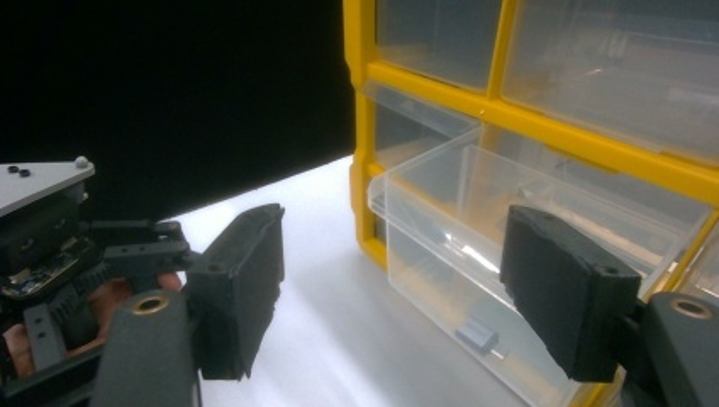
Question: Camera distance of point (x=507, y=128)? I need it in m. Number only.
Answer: 0.22

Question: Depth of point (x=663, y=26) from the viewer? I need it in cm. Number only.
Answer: 16

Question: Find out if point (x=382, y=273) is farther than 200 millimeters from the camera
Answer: Yes

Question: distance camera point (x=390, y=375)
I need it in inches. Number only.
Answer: 12

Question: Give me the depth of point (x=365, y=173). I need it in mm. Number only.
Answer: 364

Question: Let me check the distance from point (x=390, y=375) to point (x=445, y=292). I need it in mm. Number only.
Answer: 144

